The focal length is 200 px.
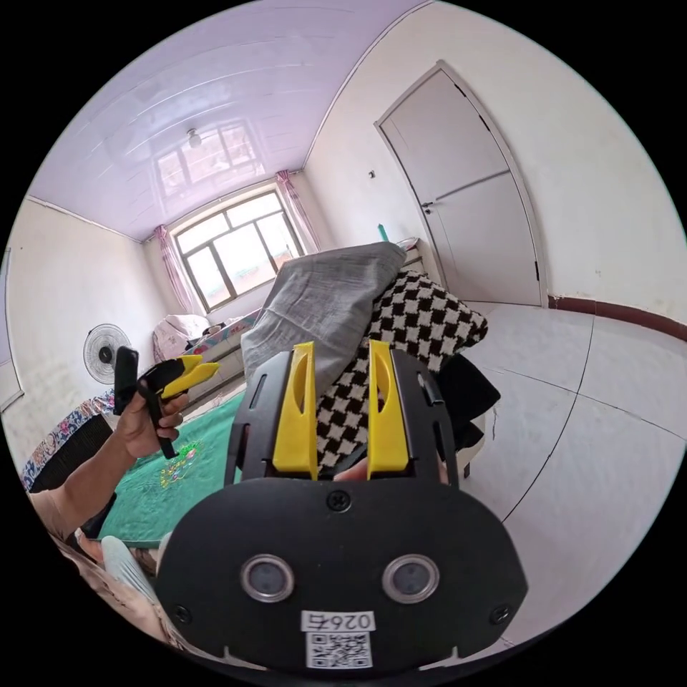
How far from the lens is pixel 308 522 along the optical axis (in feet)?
0.13

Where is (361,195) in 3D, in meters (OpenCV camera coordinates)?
(0.222, -2.338, 2.577)

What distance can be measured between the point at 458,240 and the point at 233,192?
14.100 ft

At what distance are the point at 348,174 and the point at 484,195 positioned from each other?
7.211ft

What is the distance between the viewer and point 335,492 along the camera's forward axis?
0.05 m

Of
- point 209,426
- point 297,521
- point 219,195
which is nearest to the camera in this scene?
point 297,521

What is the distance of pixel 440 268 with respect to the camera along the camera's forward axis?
7.118 feet

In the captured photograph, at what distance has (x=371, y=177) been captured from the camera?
219.5 centimetres

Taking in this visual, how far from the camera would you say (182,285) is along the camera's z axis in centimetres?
303.2

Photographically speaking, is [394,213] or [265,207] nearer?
[394,213]

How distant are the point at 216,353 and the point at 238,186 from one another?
3.68 m

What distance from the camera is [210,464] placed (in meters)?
0.57

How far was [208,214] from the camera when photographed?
311.0 centimetres

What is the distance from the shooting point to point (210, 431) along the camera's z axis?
2.612ft

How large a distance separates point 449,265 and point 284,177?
12.361ft

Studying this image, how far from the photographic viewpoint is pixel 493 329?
1443mm

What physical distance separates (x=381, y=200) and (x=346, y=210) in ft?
3.25

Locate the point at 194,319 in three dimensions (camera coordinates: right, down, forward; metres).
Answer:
(-2.711, -0.509, 2.968)

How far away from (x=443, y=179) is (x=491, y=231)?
70.8 cm

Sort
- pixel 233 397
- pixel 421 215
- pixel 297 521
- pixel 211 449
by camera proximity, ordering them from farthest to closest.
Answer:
pixel 421 215 → pixel 233 397 → pixel 211 449 → pixel 297 521

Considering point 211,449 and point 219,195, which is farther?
point 219,195

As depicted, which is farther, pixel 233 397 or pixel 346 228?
pixel 346 228

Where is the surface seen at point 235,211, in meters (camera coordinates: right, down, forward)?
(-2.378, -2.909, 3.328)
